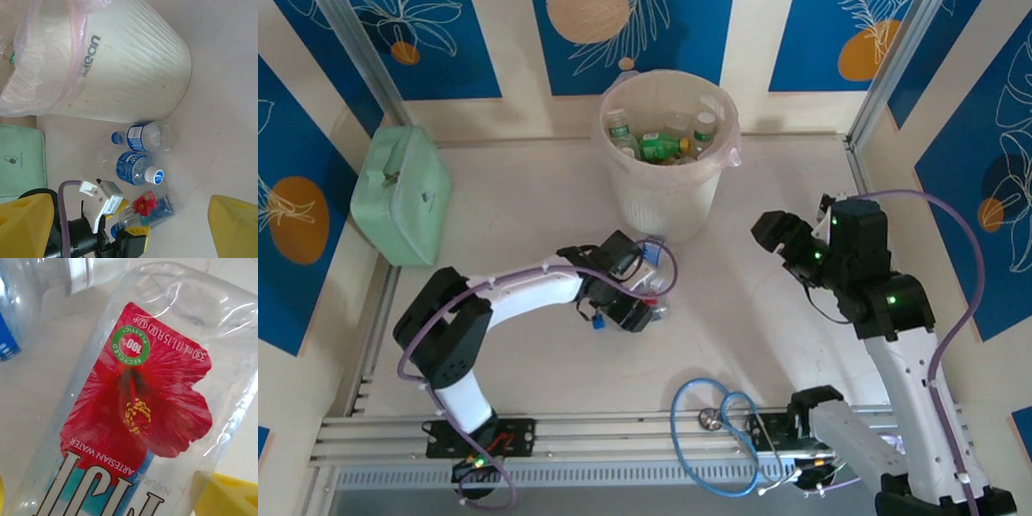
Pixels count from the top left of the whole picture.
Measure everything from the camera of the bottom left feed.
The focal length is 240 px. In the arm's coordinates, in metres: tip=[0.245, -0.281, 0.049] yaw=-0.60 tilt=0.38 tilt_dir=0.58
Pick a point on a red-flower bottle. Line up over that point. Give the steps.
Red-flower bottle: pixel (142, 413)
Going straight down, the gripper lands at: (97, 484)
Offset right in the image ≈ 0.012 m
Offset up in the image ≈ 0.030 m
Image right, in the arm's axes = (cos(yaw), sin(yaw)) = (cos(-0.60), sin(-0.60)) = (0.825, -0.565)
Image up, in the arm's axes = (-sin(yaw), cos(yaw)) = (0.565, 0.825)
Move = offset right × image right + offset up × image up = 0.012 × (0.825, -0.565) + 0.030 × (0.565, 0.825) = (0.027, 0.018) m
Goal = tip + move = (0.245, -0.281) + (0.027, 0.018) = (0.272, -0.263) m
Length of the move = √(0.027² + 0.018²) = 0.032 m
Lined up before moving (within 0.02 m)? 0.032 ≥ 0.02, so no
